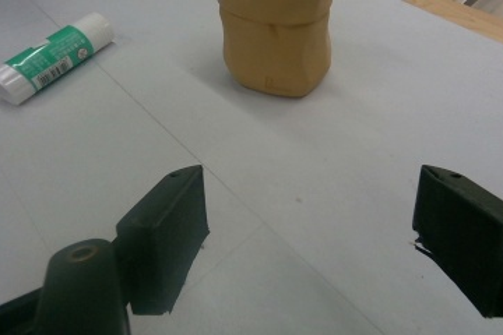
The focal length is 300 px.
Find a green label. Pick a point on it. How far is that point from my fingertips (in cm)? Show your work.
Where the fingertips would meet: at (307, 184), depth ≈ 11.2 cm
Green label: at (45, 60), depth ≈ 21.9 cm
Forward = object depth - fingertip depth = 21.9 - 11.2 = 10.7 cm
Right of the fingertips ≈ -18.1 cm
Down from the fingertips ≈ -8.4 cm
Straight-line distance = sqrt(forward^2 + right^2 + down^2) = sqrt(10.7^2 + (-18.1)^2 + (-8.4)^2) = 22.6 cm
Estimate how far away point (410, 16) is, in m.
0.32
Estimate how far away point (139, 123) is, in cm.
21.4
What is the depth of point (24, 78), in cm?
20.9
